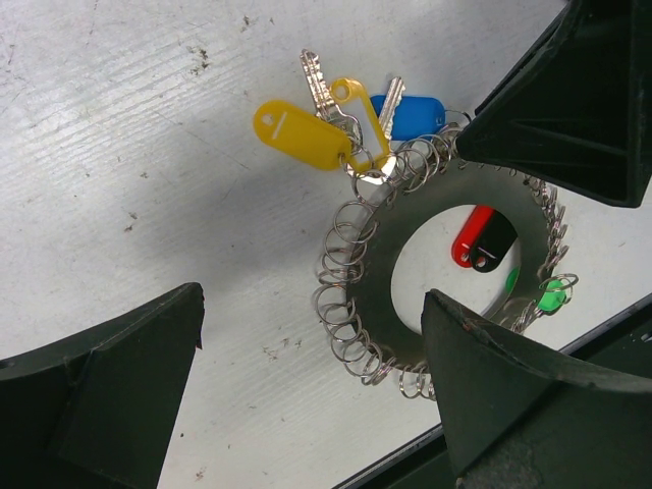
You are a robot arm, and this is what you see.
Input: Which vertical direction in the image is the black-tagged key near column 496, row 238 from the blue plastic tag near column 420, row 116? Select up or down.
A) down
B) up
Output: A
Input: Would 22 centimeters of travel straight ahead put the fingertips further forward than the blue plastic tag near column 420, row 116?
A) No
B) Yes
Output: B
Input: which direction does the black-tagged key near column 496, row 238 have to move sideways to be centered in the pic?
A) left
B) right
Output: A
